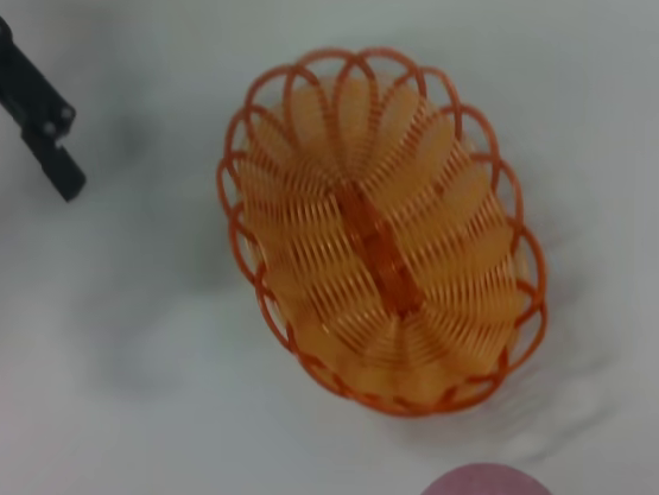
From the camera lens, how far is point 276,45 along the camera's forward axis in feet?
1.342

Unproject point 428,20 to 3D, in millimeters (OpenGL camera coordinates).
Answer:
(55, 127, -406)

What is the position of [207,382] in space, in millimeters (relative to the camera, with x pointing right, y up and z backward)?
(-56, -62, -330)

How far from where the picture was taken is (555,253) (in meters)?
0.342

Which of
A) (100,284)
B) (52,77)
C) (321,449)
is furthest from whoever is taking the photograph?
(52,77)

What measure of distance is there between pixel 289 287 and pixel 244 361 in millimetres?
42

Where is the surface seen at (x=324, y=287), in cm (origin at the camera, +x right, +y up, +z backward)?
(-0.2, -1.9, -33.2)

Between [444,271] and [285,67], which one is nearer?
[444,271]

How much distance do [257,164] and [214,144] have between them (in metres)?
0.051

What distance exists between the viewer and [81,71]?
1.360 feet

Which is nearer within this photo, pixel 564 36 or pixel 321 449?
pixel 321 449

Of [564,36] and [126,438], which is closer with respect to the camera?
[126,438]

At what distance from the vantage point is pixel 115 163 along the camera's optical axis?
38.5 centimetres

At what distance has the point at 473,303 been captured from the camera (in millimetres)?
321

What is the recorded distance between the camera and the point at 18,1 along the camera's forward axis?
1.451ft

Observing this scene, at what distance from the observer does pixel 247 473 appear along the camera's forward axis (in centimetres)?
31.2

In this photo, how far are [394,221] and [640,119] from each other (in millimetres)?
137

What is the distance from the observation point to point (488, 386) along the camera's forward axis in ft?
0.965

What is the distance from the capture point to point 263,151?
1.140 ft

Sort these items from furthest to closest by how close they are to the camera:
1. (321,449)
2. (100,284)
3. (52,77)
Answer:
(52,77), (100,284), (321,449)

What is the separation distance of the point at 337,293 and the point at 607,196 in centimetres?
14.0

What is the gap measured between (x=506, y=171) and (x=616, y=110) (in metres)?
0.068

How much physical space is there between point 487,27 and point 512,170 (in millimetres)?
93
